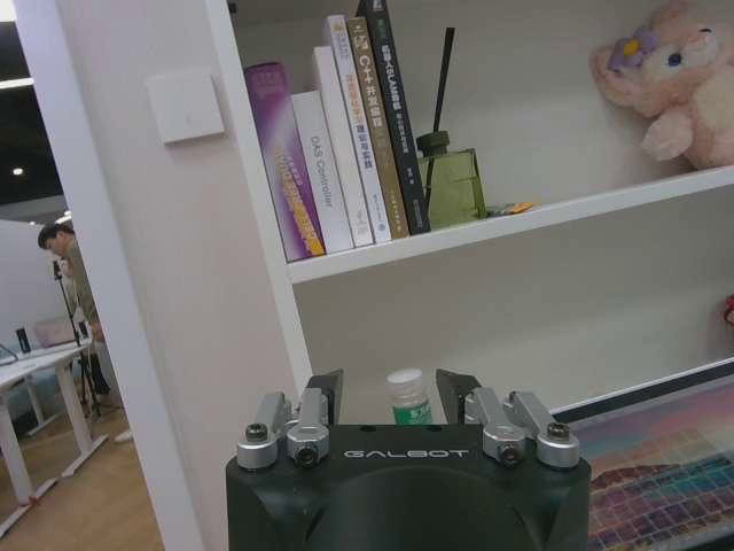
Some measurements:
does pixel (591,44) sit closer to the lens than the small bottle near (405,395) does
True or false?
false
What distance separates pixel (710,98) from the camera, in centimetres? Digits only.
65.8
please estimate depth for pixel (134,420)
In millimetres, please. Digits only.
636
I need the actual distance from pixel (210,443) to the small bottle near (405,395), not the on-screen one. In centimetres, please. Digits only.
35.3
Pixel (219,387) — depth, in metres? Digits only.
0.658
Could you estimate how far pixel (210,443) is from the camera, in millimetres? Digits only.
662
